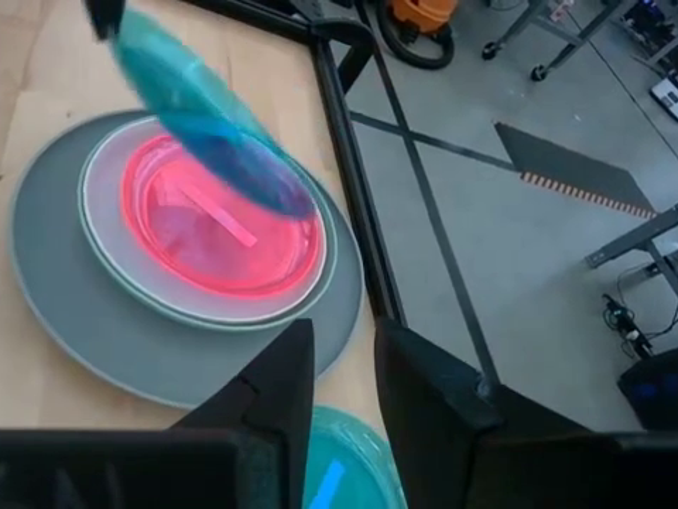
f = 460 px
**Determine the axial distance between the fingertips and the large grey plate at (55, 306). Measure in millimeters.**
153 millimeters forward.

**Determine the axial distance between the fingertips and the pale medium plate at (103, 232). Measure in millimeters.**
183 millimeters forward.

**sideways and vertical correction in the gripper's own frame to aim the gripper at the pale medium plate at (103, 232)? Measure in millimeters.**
It's 133 millimeters left and 32 millimeters down in the gripper's frame.

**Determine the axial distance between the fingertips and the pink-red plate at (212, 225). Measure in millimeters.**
243 millimeters forward.

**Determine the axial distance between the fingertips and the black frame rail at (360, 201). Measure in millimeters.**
352 millimeters forward.

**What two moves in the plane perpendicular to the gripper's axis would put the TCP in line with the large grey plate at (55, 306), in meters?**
Aligning the claw with the large grey plate at (55, 306) in the gripper's own frame takes 0.156 meters left and 0.069 meters down.

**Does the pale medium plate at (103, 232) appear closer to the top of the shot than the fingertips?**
Yes.

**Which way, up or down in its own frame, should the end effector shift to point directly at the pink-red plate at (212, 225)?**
In the end effector's frame, the vertical direction toward the pink-red plate at (212, 225) is down.

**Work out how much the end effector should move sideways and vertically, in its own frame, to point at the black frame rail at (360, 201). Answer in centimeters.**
To line the gripper up with the black frame rail at (360, 201) in its own frame, it should move 5.4 centimeters right and 5.3 centimeters down.

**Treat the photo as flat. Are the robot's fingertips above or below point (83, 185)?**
In the photo, the robot's fingertips are below point (83, 185).

